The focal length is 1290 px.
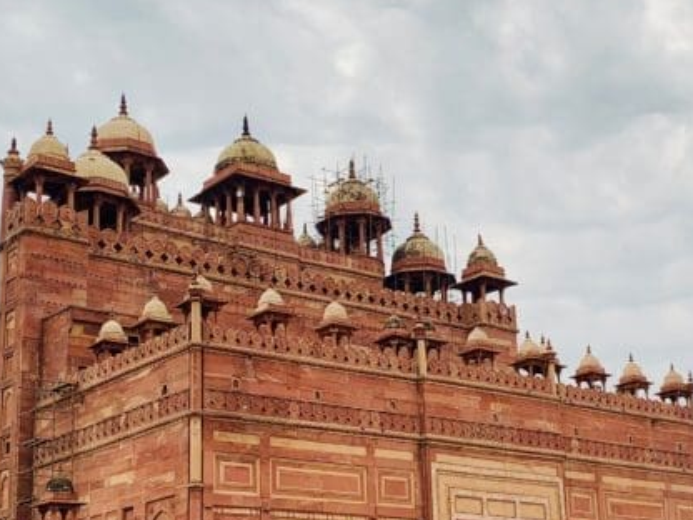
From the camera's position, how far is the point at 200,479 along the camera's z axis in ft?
97.4

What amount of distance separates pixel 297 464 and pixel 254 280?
12.2 m

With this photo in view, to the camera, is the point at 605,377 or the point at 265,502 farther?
the point at 605,377

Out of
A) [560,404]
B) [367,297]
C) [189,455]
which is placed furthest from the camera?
[367,297]

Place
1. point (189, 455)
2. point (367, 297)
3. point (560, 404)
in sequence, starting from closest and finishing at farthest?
point (189, 455)
point (560, 404)
point (367, 297)

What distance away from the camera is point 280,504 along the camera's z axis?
102 ft

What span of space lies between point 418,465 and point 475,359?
26.7ft

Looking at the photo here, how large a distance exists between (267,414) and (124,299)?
10201 mm

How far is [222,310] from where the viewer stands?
134ft

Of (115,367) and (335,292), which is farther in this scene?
(335,292)

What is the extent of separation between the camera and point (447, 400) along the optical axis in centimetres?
3568

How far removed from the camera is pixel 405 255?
49.8 metres

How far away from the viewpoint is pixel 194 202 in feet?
156

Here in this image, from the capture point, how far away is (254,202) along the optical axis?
46.0 meters

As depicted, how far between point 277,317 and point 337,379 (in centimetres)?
225

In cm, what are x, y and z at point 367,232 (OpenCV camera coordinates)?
(79, -101, 4902)

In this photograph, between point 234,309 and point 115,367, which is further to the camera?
point 234,309

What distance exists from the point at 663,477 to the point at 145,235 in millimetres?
18306

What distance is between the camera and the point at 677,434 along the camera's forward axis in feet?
137

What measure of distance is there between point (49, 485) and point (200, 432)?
594cm

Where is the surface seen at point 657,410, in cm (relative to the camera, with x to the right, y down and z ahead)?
(1009, 490, 4142)

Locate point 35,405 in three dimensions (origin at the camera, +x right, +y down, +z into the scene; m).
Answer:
(-9.04, 4.26, 37.55)

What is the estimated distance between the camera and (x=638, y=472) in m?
39.9
